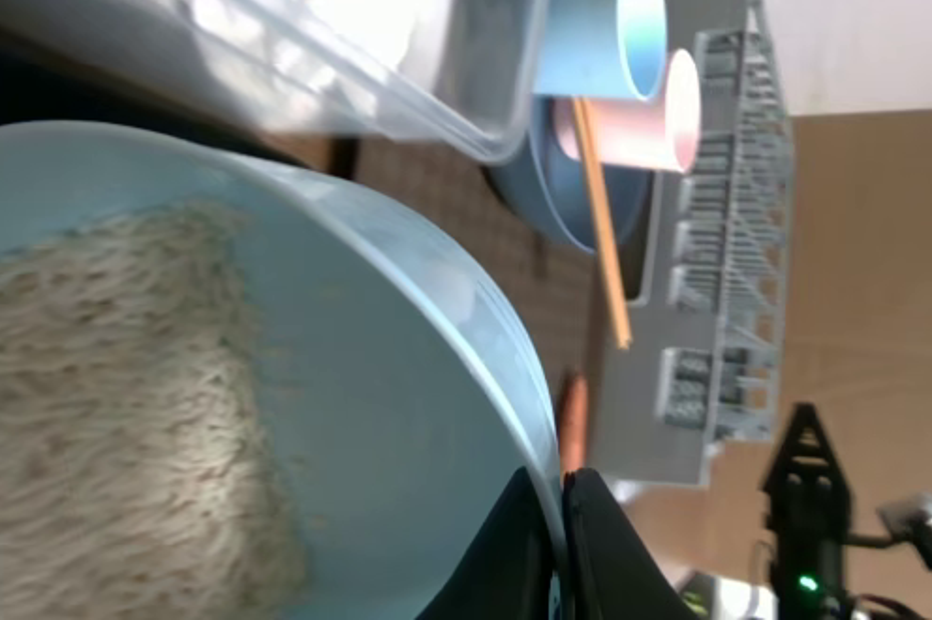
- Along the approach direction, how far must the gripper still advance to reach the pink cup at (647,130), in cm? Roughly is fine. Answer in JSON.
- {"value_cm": 31}
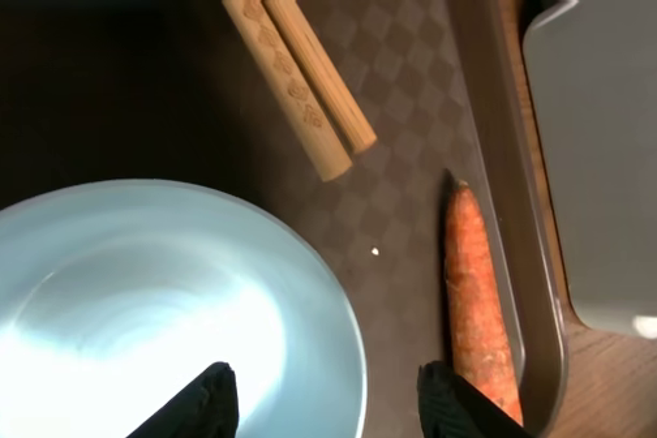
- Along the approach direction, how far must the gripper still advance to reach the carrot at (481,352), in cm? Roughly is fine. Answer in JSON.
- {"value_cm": 7}
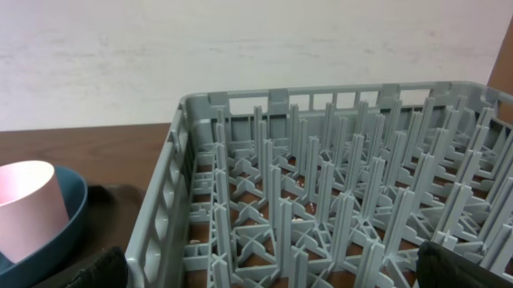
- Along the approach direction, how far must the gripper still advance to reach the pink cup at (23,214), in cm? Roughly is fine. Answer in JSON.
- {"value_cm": 14}
